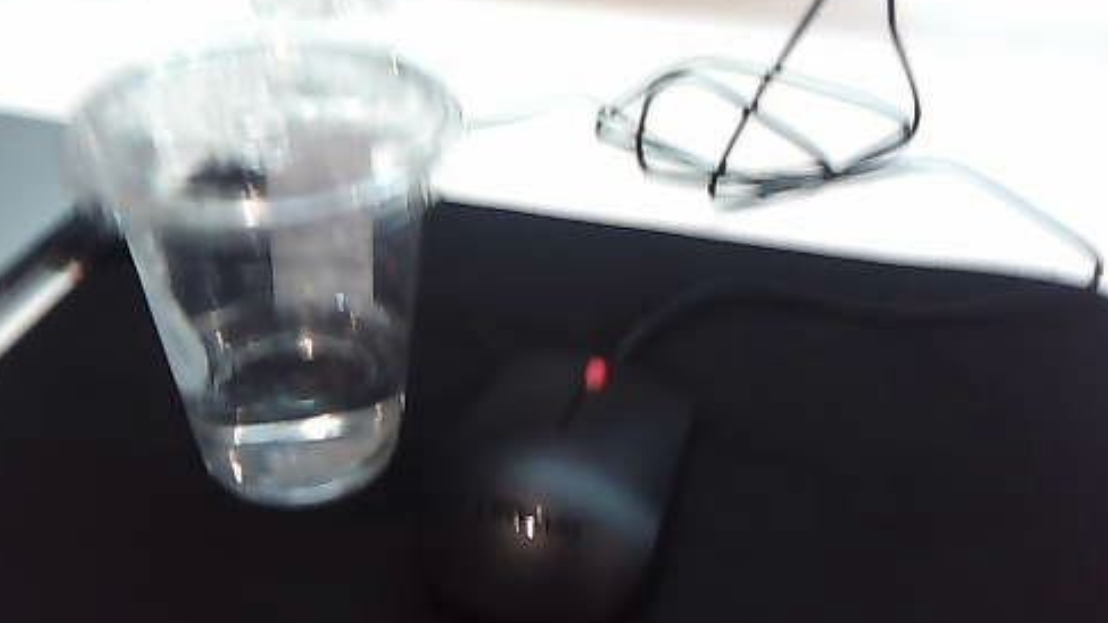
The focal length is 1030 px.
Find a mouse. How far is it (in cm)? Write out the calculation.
Position in the image: (551, 480)
Edge pixels: (438, 458), (660, 526)
Size in pixels = √((660 - 438)² + (526 - 458)²) = 232 px
Actual size ≈ 5.7 cm
Distance from the camera = focal length × actual size / size in pixels = 1030 × 5.7 / 232 = 25.3 cm
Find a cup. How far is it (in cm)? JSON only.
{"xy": [258, 169], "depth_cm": 24.6}
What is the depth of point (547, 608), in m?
0.238
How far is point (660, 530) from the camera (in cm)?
27.8
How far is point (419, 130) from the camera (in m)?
0.243
